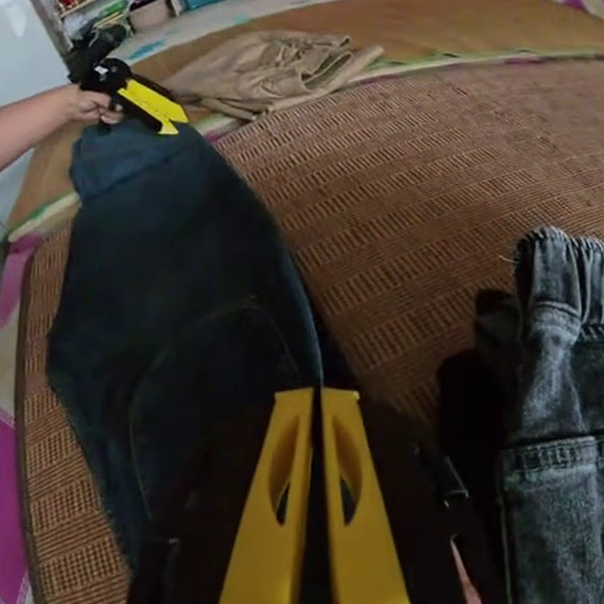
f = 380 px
### How far is point (73, 462) from where the picture was taken, in cm?
37.6

### How far away from the viewer does point (61, 388) sit, in cm?
44.1

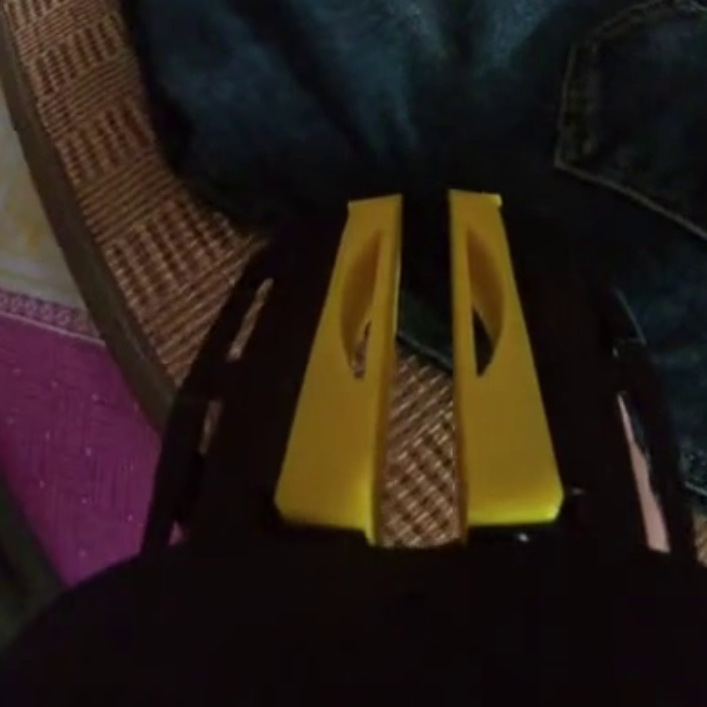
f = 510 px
### How far is point (2, 286) from where the picture was taken, in cm?
23.5

### How far away from the viewer does point (233, 0) sit, in cm?
22.7

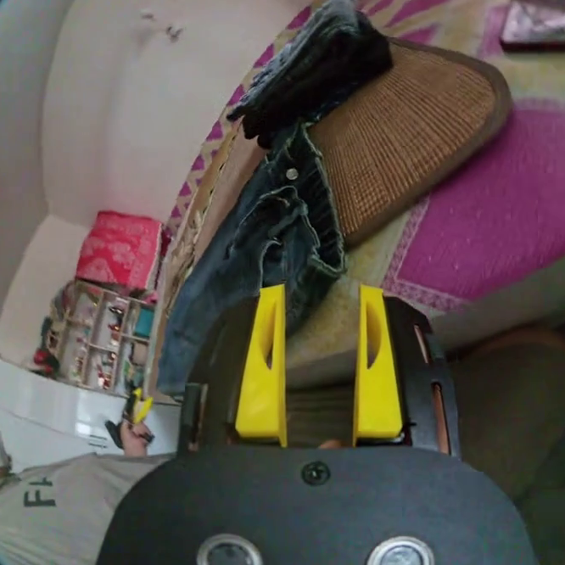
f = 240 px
### How far is point (494, 191) from where the picture was taken, in cm?
13.3

### How far away from the viewer does point (436, 142) sit, in cm?
17.9

